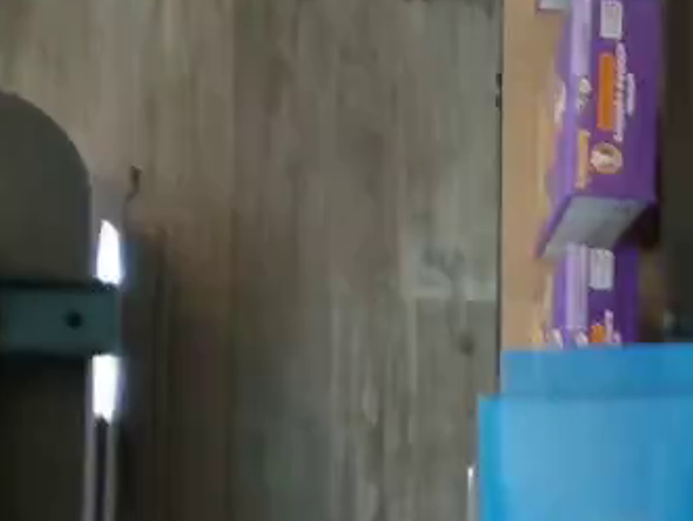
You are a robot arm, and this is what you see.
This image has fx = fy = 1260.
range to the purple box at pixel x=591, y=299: 804 millimetres
